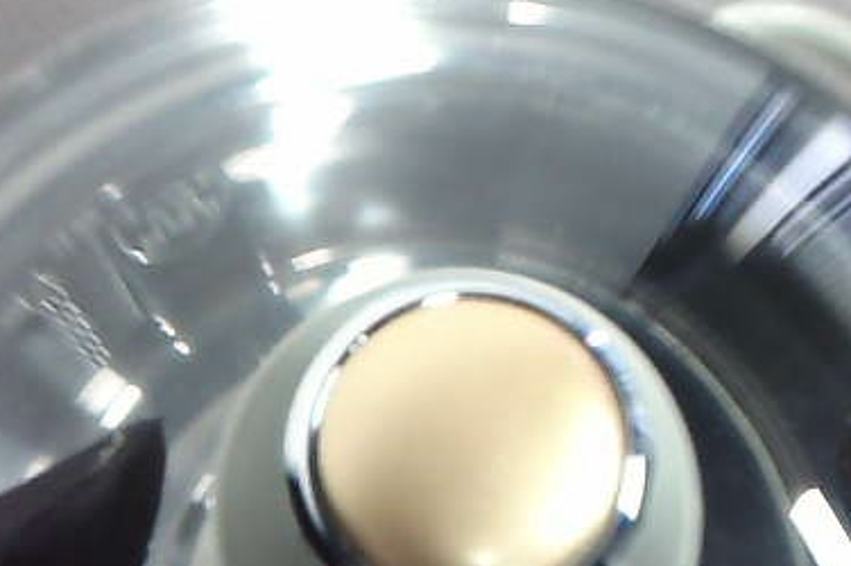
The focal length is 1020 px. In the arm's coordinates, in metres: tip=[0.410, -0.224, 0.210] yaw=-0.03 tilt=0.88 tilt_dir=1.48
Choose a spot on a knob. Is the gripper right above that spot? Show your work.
Knob: pixel (469, 487)
Going straight down, the gripper lands at: (507, 446)
Error right in the picture ≈ -0.005 m
Error up in the picture ≈ -0.006 m
Picture right, in the arm's axes = (cos(yaw), sin(yaw)) = (cos(-0.03), sin(-0.03)) = (1.000, -0.030)
Picture up, in the arm's axes = (-sin(yaw), cos(yaw)) = (0.030, 1.000)
Move = error right × picture right + error up × picture up = -0.005 × (1.000, -0.030) + (-0.006) × (0.030, 1.000) = (-0.005, -0.006) m
Target = tip + move = (0.410, -0.224) + (-0.005, -0.006) = (0.405, -0.230) m
Length of the move = √((-0.005)² + (-0.006)²) = 0.008 m
Lined up (within 0.02 m)? 0.008 < 0.02, so yes
